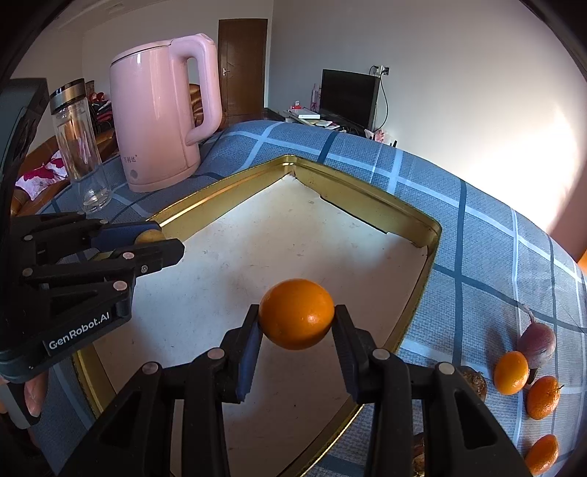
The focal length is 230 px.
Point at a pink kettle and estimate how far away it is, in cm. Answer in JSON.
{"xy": [157, 138], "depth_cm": 23.9}
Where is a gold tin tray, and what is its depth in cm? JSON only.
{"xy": [357, 197], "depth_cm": 23.4}
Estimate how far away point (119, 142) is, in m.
0.23
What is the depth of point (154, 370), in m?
0.06
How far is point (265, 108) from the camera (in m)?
3.64
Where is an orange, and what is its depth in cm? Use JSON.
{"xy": [296, 312], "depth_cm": 9.6}
